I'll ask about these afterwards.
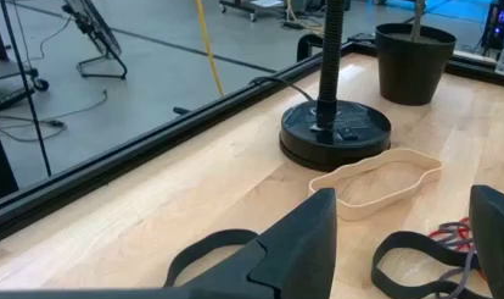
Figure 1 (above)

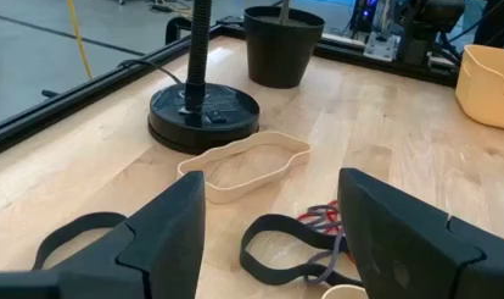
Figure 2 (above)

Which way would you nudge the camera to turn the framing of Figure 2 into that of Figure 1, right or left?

Left

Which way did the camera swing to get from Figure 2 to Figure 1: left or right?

Left

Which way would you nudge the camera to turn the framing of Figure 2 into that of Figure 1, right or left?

Left

